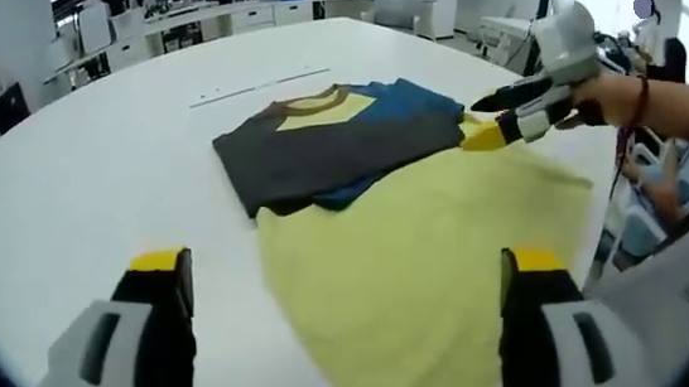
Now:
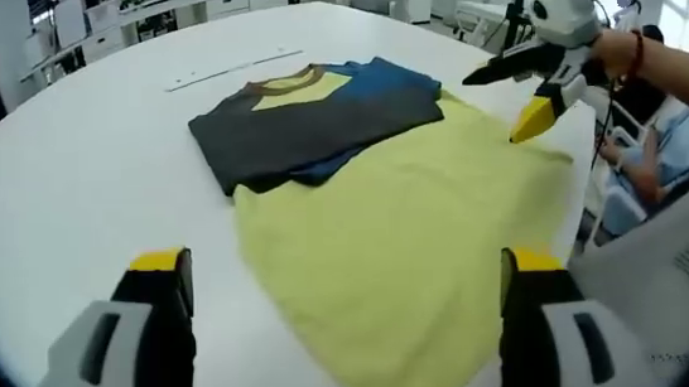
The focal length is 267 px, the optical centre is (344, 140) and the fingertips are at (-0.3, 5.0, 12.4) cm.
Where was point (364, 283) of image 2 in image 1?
[380, 307]
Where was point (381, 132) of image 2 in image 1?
[404, 157]
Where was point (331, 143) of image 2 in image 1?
[353, 167]
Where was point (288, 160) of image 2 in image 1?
[311, 184]
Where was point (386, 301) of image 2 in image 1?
[401, 325]
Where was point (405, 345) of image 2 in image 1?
[415, 366]
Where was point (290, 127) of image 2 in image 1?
[314, 150]
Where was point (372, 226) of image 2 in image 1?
[391, 252]
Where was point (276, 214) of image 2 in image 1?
[299, 238]
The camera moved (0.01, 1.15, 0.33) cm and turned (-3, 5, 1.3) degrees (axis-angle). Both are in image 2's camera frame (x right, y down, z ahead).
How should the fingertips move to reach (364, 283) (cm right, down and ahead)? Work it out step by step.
Match in image 1: (380, 307)
Lens distortion: too large to triangulate
Depth ≈ 17.1 cm
Right of the camera ≈ 1.4 cm
Down from the camera ≈ 10.2 cm
Offset = (right, down, depth) - fingertips = (1.4, 10.2, 17.1) - (-0.3, 5.0, 12.4) = (1.7, 5.2, 4.7) cm
Between the fingers? no
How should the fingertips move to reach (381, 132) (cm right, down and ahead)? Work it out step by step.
Match in image 1: (404, 157)
Lens distortion: small
Without the rotation = (404, 157) rotated by (3, -5, -1.3) degrees = (380, 142)
Disparity in y = 142 - 132 = 10 px
Pixels from centre = 142 - 140 = 2 px
Depth = (focal length × move down - pixels from centre × move ahead) / disparity = (267 × 1.15 - 2 × 0.33) / 10 = (307.05 - 0.66) / 10 = 306.39 / 10 = 30.6 cm
Right of the camera ≈ 4.4 cm
Down from the camera ≈ -0.9 cm
Offset = (right, down, depth) - fingertips = (4.4, -0.9, 30.6) - (-0.3, 5.0, 12.4) = (4.7, -5.9, 18.2) cm
Between the fingers? no
